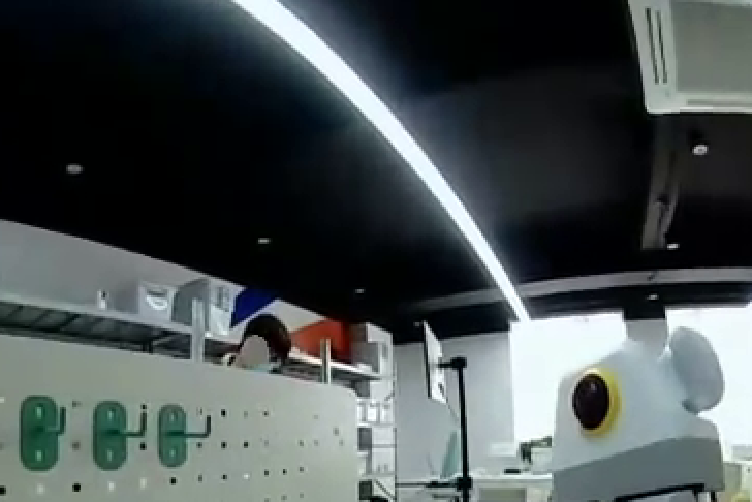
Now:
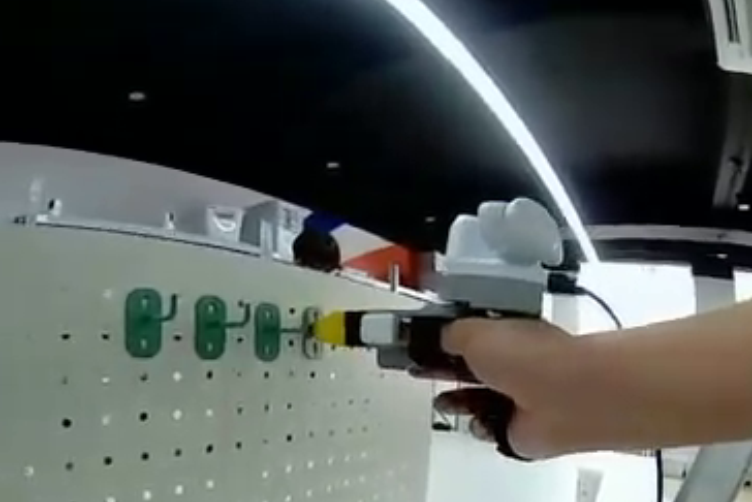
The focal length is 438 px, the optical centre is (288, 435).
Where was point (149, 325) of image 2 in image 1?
[44, 436]
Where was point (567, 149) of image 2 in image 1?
[495, 210]
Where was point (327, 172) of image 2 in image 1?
[258, 247]
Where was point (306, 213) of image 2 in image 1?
[238, 290]
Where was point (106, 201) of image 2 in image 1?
[41, 277]
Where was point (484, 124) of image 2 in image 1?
[412, 193]
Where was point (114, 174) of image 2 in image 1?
[50, 249]
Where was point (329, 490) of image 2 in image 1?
out of view
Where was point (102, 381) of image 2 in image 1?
out of view
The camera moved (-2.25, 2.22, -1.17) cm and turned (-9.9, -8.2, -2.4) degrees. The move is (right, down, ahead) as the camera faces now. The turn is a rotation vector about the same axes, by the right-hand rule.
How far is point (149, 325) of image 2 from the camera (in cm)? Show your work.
In image 1: (44, 436)
Lens distortion: too large to triangulate
Depth ≈ 26.1 cm
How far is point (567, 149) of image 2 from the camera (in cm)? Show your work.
In image 1: (495, 210)
Lens distortion: too large to triangulate
Depth ≈ 238.9 cm
